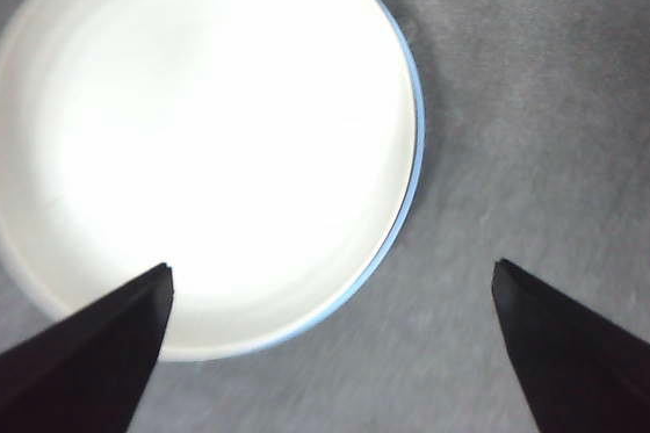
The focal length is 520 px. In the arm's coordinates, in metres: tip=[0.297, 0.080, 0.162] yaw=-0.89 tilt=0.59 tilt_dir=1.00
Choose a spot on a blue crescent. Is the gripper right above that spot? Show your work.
Blue crescent: at (419, 136)
Going straight down, the gripper lands at: (389, 266)
Error right in the picture ≈ 0.017 m
Error up in the picture ≈ 0.059 m
Picture right, in the arm's axes = (cos(yaw), sin(yaw)) = (cos(-0.89), sin(-0.89)) = (0.629, -0.777)
Picture up, in the arm's axes = (-sin(yaw), cos(yaw)) = (0.777, 0.629)
Move = error right * picture right + error up * picture up = 0.017 * (0.629, -0.777) + 0.059 * (0.777, 0.629) = (0.057, 0.024) m
Goal = tip + move = (0.297, 0.080) + (0.057, 0.024) = (0.354, 0.104) m
Distance to move = sqrt(0.057^2 + 0.024^2) = 0.062 m
Lined up (within 0.02 m)? 0.062 >= 0.02, so no
